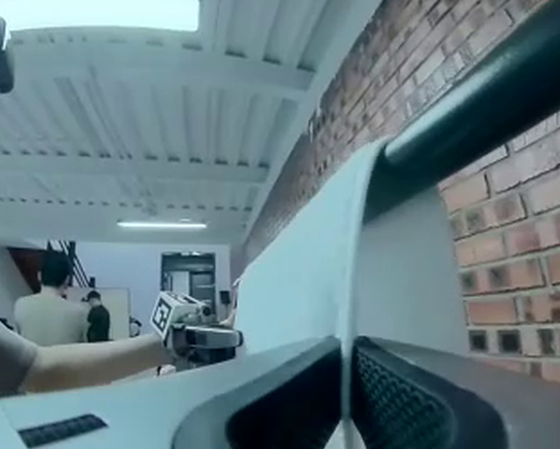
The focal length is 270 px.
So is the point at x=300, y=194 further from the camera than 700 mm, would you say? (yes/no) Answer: Yes
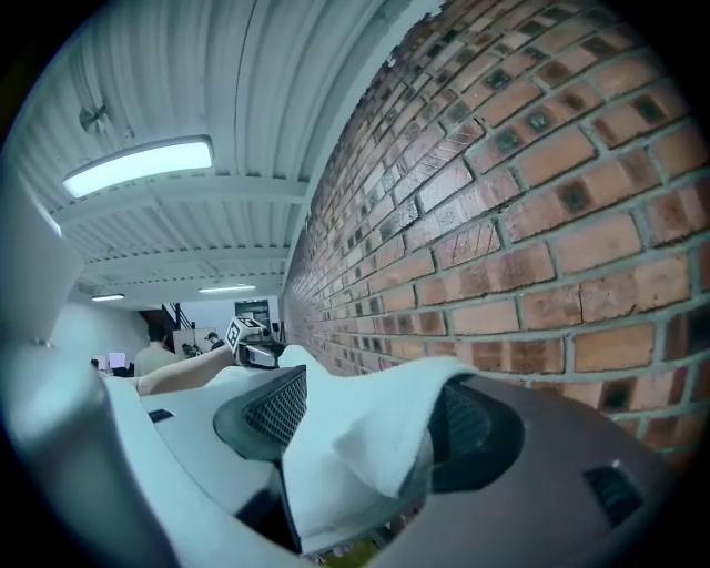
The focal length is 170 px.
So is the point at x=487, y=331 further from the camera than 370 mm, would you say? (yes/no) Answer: No
